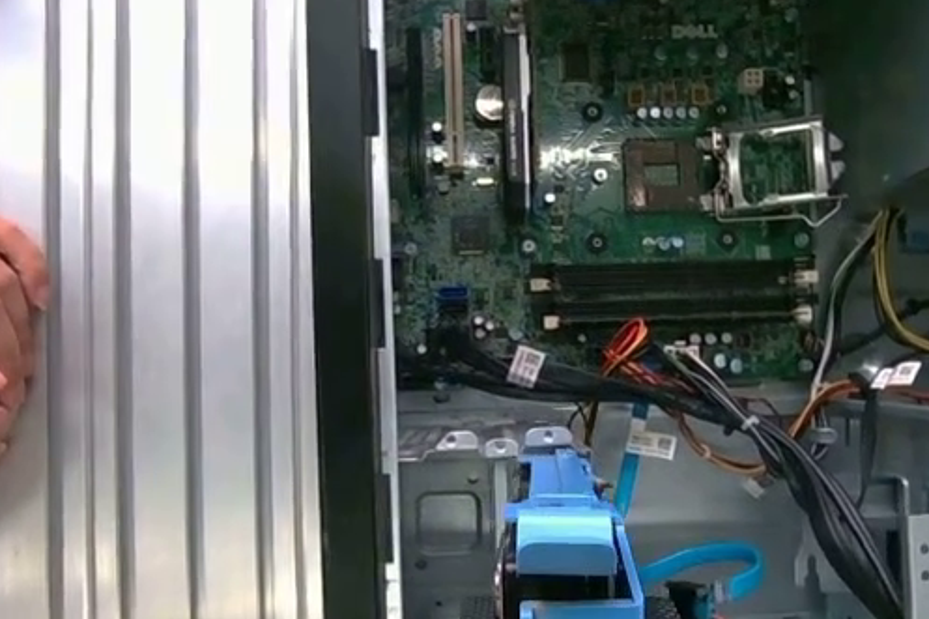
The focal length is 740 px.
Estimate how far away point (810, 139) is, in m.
0.409
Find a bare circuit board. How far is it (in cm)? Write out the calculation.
Pixel: (614, 236)
Edge pixels: (599, 2), (599, 346)
Apparent size = 346 - 2 = 344 px
True size ≈ 19.8 cm
Depth = focal length × true size / apparent size = 740 × 19.8 / 344 = 42.6 cm
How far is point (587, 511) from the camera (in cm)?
14.9
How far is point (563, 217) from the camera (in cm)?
42.1
